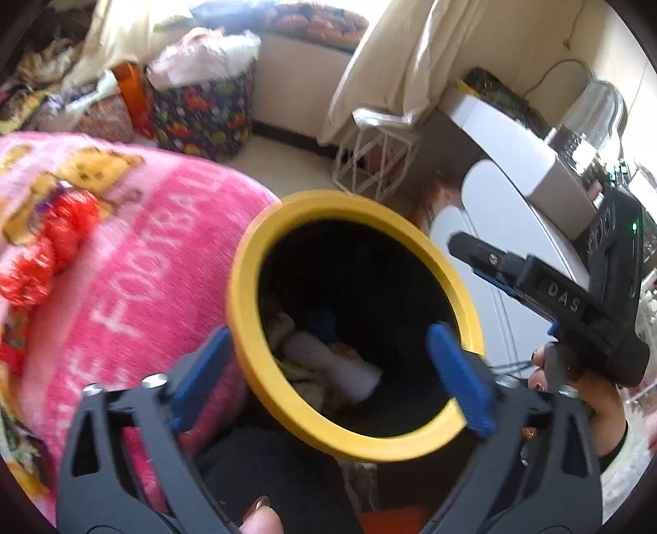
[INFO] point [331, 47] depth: 93 centimeters.
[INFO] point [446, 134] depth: 113 centimeters.
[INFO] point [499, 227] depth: 52 centimeters.
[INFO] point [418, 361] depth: 30 centimeters.
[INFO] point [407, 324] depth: 33 centimeters.
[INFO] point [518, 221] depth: 46 centimeters.
